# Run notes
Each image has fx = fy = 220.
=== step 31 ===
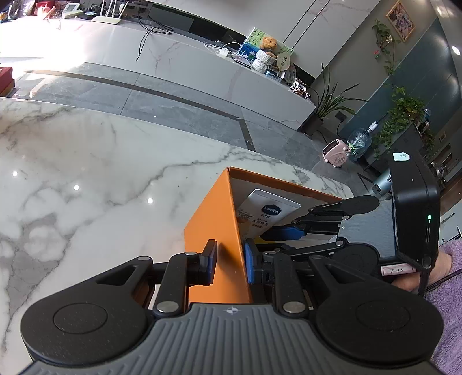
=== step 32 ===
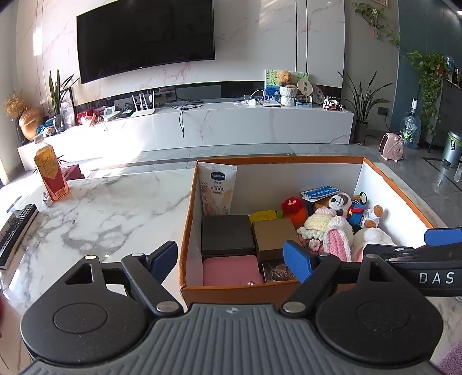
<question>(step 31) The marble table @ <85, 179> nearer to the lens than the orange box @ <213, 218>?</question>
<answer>No</answer>
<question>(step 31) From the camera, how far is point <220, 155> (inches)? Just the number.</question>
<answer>15.5</answer>
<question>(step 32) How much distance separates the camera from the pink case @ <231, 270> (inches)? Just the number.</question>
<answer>10.4</answer>
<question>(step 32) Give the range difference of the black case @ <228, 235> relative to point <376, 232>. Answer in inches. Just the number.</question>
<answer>2.7</answer>
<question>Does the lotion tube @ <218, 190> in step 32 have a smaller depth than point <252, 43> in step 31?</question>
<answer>Yes</answer>
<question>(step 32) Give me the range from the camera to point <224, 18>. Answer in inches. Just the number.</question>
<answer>51.2</answer>
